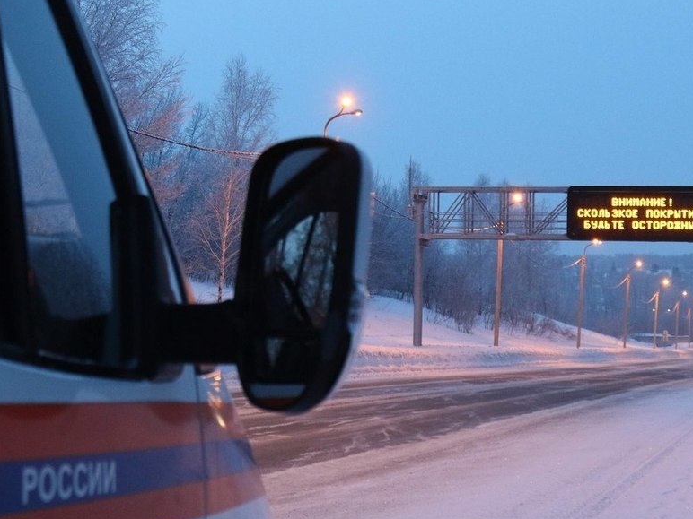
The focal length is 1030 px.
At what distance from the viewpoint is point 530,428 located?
1539 cm

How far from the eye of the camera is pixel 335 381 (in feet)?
5.96

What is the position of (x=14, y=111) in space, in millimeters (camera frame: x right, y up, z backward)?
(-572, 256, -1804)

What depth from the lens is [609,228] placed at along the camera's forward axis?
35266mm

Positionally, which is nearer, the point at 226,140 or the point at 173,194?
the point at 173,194

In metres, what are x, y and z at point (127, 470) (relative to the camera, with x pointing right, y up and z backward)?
(-0.39, -0.37, -1.86)

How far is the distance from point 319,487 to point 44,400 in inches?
317

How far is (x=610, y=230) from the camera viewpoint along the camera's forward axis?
35.1m

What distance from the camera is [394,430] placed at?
557 inches

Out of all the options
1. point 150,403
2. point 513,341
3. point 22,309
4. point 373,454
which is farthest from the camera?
point 513,341

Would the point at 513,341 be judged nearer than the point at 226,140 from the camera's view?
No

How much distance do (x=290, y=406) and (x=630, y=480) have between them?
9285 mm

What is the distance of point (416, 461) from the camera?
11446 mm

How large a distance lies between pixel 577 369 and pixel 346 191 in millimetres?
39052

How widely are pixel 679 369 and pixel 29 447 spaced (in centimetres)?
4516

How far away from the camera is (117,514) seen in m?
1.81

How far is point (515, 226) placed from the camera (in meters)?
39.7

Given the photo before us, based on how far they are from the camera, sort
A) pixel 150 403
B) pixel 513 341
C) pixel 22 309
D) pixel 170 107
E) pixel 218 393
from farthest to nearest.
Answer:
pixel 513 341, pixel 170 107, pixel 218 393, pixel 150 403, pixel 22 309

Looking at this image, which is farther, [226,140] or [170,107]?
[226,140]

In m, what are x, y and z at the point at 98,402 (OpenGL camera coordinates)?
(-0.42, -0.24, -1.79)

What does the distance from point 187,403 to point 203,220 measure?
107 ft

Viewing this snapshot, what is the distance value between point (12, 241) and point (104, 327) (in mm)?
242

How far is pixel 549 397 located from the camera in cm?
2203
